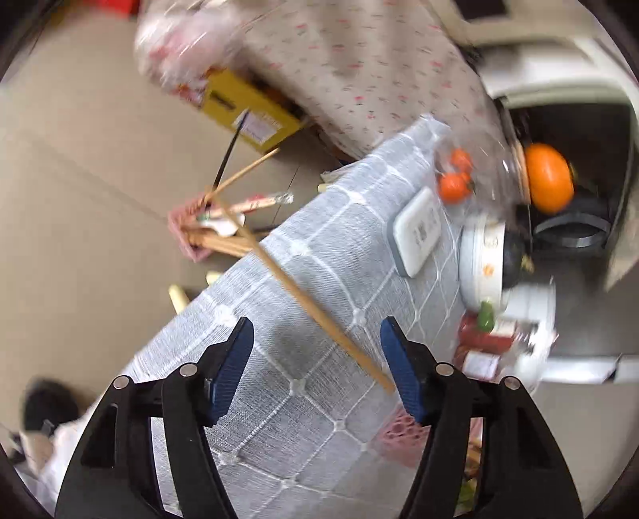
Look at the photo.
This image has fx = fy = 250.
Question: Distance of point [204, 135] from the lens? Use centimeters. Answer in a sentence.
Answer: The distance between the lens and point [204, 135] is 40.9 cm.

Question: which is nearer, point [496, 322] or point [348, 384]
Answer in a sentence.
Answer: In this photo, of point [496, 322] and point [348, 384], the one closer to the camera is point [348, 384].

Question: What distance is point [404, 212] from the camera at? Use centimeters. Answer in a sentence.
Answer: The distance from the camera to point [404, 212] is 20.6 cm.

Question: How far back from the lens is point [445, 367]? Use centimeters. Answer in a sentence.
Answer: Point [445, 367] lies at roughly 7.5 cm from the camera.

Question: closer one? point [419, 381] / point [372, 318]
Answer in a sentence.
Answer: Point [419, 381] and point [372, 318] differ in depth, and the closer of them is point [419, 381].

Question: How far are point [445, 367] and point [496, 322] from each other? Use centimeters. Answer in a sentence.
Answer: The straight-line distance between point [445, 367] and point [496, 322] is 36.7 cm.

